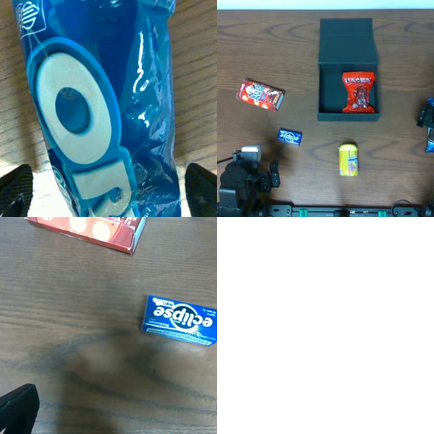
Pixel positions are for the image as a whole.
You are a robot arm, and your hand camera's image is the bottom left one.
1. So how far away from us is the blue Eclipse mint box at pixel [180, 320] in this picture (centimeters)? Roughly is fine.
19 cm.
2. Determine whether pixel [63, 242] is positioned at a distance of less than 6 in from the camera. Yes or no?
No.
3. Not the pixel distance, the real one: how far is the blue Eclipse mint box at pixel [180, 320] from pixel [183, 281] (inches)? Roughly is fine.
3 in.
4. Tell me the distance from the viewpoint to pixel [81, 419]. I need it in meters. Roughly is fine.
0.18 m.
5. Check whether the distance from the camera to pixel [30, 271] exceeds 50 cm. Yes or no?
No.
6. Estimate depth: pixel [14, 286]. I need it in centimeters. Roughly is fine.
24 cm.
